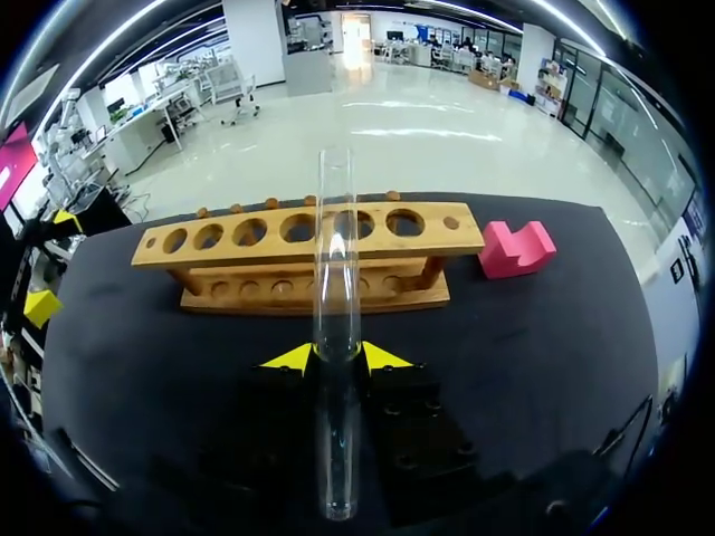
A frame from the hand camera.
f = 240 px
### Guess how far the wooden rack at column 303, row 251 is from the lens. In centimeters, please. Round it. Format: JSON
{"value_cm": 12}

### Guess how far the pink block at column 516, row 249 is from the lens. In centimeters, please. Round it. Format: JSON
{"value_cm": 17}

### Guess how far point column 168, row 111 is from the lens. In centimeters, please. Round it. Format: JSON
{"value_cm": 213}

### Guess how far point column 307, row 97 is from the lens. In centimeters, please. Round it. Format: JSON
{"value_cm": 286}

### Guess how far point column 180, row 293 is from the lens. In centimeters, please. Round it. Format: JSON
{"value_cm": 20}

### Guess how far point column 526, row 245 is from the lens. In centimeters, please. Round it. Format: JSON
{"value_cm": 19}

